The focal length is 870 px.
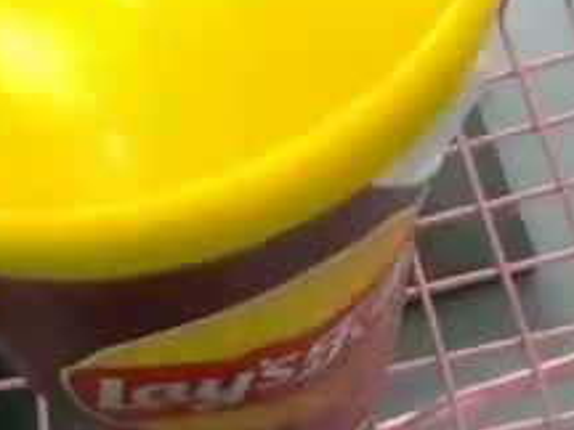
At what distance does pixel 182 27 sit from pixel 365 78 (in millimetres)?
15

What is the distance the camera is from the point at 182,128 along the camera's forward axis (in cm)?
6.8

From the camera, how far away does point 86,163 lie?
0.220 ft

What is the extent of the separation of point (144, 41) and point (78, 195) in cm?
1.4

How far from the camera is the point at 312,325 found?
0.093m

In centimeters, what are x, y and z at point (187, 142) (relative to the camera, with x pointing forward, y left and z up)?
(6.8, 0.8, 0.6)

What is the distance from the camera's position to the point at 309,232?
0.076 m

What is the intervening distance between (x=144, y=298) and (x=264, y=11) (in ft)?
0.087

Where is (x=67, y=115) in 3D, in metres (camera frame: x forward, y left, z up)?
(0.068, 0.018, 0.008)

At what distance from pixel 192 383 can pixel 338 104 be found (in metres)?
0.040

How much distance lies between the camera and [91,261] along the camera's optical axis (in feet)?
0.224

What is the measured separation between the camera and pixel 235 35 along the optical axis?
0.072 metres

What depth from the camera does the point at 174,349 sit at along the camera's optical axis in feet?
0.283

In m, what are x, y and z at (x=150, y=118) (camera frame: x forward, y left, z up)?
(0.069, 0.011, 0.008)

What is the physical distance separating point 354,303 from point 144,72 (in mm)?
39

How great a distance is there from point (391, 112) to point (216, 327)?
1.07 inches

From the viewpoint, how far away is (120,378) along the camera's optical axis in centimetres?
9.3

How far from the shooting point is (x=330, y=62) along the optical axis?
7.1cm
